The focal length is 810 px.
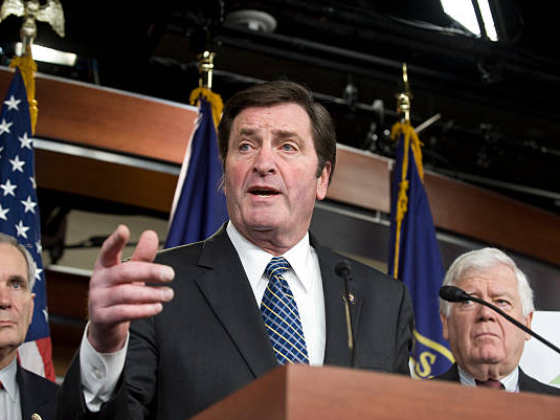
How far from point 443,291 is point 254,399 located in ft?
2.66

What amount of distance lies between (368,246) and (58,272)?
2277 mm

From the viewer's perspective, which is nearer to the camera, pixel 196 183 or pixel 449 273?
pixel 449 273

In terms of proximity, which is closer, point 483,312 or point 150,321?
point 150,321

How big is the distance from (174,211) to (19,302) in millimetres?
1108

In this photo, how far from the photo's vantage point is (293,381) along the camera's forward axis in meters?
0.94

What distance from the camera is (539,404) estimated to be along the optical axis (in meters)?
1.06

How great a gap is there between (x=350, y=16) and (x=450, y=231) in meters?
1.52

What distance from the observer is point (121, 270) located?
3.97 ft

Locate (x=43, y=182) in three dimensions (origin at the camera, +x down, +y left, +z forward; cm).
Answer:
(-15, 131, 447)

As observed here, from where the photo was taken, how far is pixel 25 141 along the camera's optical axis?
11.5 feet

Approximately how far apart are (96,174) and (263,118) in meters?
2.53

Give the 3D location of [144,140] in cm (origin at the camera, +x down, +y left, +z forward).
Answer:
(-37, 72, 430)

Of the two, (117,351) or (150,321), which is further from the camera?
(150,321)

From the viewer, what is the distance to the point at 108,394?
1386 mm

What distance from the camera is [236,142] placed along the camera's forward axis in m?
2.07

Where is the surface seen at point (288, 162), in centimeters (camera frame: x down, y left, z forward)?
(-12, -2, 200)

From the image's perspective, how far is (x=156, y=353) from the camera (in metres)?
1.64

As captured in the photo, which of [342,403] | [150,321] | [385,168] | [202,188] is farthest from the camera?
[385,168]

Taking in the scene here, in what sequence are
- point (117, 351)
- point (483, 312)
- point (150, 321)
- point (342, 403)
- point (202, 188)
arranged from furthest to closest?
point (202, 188) > point (483, 312) > point (150, 321) > point (117, 351) > point (342, 403)

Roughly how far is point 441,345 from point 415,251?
1.80 feet

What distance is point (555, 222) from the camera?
19.1 feet

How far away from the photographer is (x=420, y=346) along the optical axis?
3.72 meters
